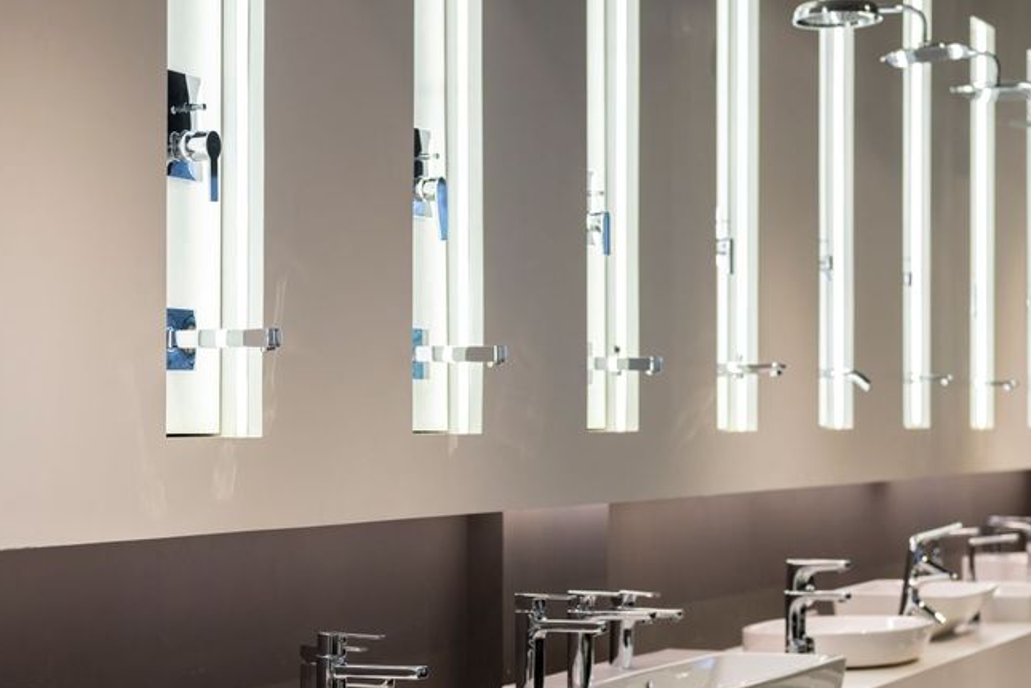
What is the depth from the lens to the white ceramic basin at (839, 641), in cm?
419.9
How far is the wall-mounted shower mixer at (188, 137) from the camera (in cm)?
256.6
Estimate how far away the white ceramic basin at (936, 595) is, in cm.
481.2
